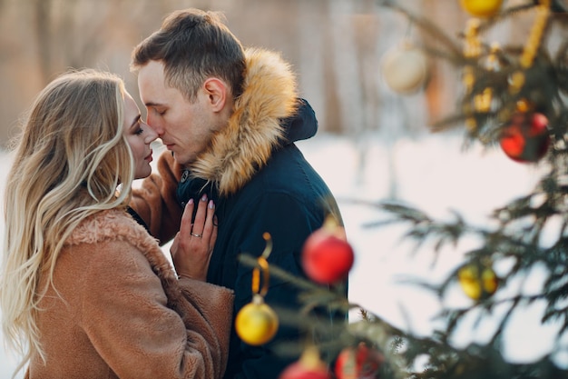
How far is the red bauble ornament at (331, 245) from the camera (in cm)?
162.9
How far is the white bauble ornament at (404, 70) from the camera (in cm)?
170.3
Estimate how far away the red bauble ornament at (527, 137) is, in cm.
164.2
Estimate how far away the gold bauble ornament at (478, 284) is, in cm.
167.9
